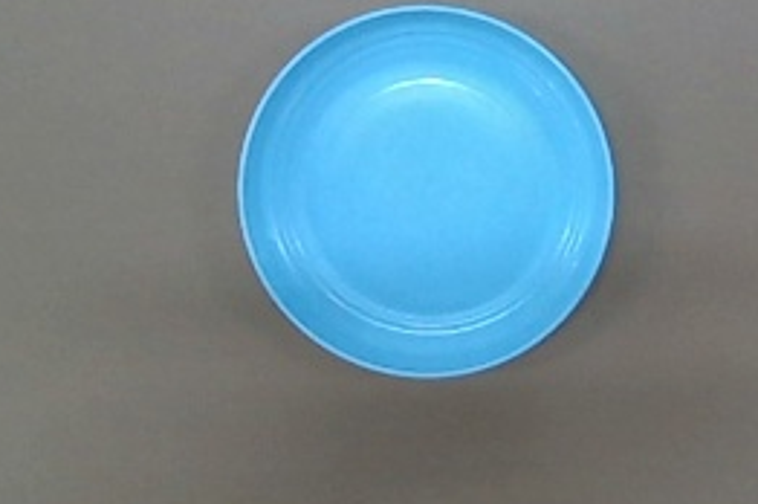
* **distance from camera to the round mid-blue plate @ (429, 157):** 61 centimeters
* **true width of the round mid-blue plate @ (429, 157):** 20 centimeters
